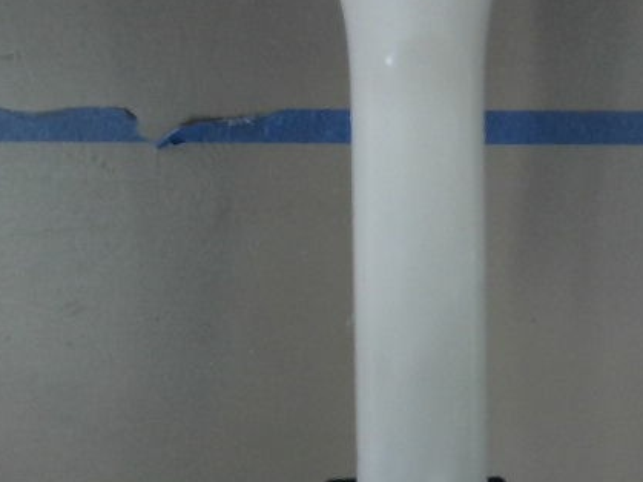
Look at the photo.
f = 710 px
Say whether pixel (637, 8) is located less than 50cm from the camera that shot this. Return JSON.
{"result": true}
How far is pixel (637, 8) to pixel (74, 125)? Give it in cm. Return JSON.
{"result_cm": 15.7}
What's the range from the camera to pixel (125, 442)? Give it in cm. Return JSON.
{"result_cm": 25.3}
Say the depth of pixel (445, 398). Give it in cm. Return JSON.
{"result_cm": 11.9}
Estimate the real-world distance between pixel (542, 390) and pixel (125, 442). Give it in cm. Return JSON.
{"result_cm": 14.7}
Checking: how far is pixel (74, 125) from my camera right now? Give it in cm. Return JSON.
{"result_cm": 20.5}
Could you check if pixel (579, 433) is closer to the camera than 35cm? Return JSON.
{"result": true}
